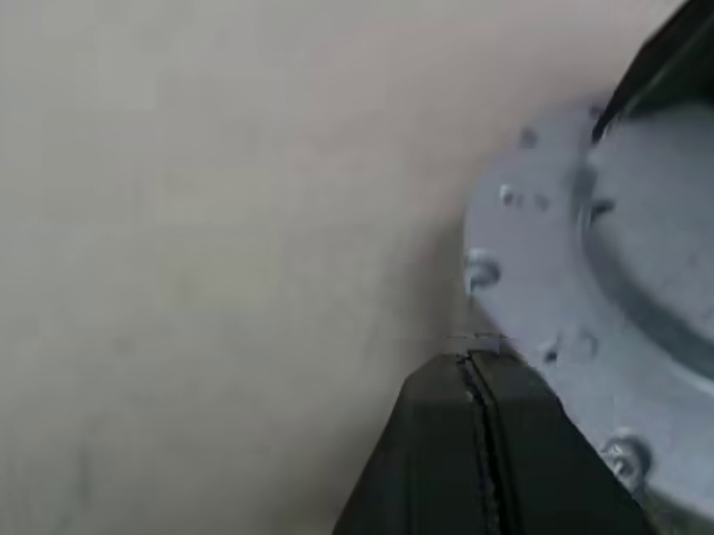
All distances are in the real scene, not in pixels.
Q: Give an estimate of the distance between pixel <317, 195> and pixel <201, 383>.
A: Approximately 2.2 inches
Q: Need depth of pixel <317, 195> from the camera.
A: Approximately 6.5 inches
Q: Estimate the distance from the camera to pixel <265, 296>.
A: Approximately 5.7 inches
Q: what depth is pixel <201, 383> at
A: Approximately 5.1 inches
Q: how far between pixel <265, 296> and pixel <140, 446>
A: Approximately 1.5 inches
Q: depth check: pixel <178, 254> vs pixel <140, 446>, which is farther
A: Pixel <178, 254>
